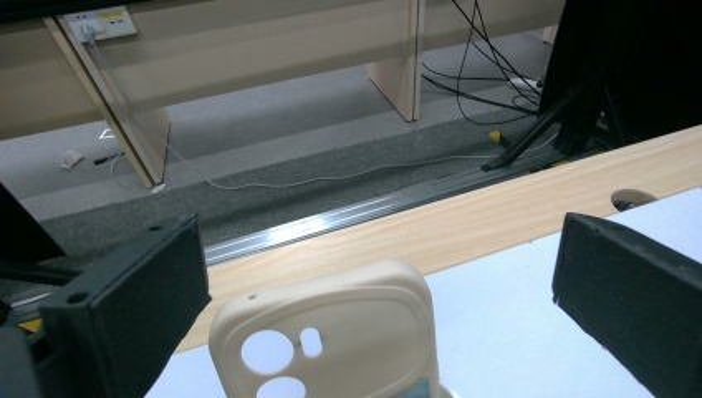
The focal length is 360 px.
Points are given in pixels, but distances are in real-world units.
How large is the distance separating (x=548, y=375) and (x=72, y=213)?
1.772m

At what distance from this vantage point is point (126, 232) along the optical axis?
1362mm

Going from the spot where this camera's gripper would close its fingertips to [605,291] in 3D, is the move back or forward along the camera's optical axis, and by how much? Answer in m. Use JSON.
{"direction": "back", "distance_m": 0.038}

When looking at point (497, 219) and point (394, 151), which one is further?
point (394, 151)

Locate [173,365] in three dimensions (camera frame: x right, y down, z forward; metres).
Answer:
(-0.138, 0.129, 0.277)

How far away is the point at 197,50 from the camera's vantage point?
4.194 ft

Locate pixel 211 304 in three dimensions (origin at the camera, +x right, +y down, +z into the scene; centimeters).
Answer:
(-12.8, 9.6, 33.0)

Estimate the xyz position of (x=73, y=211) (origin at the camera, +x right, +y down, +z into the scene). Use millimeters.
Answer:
(-1143, 47, 1472)

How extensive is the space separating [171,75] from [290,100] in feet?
2.683

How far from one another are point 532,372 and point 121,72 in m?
1.468

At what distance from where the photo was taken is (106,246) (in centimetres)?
132.0

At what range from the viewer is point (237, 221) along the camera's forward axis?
1.369 metres

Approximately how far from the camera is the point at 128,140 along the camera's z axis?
137.3 cm

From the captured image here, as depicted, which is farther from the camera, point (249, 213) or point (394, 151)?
point (394, 151)

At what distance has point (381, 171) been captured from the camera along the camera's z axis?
1.510 meters

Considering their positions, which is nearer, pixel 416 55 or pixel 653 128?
pixel 653 128

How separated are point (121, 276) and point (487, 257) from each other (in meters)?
0.312

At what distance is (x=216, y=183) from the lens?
5.057ft

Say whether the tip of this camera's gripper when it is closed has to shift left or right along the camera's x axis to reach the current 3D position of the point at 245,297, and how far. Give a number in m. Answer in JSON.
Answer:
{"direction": "left", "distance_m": 0.046}

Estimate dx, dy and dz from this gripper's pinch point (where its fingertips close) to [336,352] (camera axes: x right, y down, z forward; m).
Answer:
(-0.014, 0.048, 0.018)

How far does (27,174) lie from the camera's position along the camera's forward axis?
169.2 centimetres

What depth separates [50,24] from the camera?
1072 mm

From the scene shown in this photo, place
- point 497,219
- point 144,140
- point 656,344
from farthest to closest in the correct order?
point 144,140 → point 497,219 → point 656,344

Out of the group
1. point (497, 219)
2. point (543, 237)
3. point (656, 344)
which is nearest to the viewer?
point (656, 344)

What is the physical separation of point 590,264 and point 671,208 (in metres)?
0.377

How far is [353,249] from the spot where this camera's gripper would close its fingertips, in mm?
261

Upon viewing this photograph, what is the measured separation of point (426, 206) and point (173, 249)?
35.6cm
